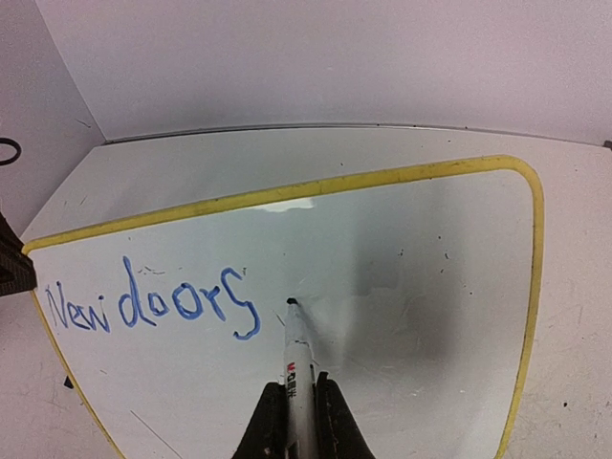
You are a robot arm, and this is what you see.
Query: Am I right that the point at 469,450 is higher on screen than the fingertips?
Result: no
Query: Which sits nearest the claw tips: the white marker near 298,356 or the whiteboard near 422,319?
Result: white marker
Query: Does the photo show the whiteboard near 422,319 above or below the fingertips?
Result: above
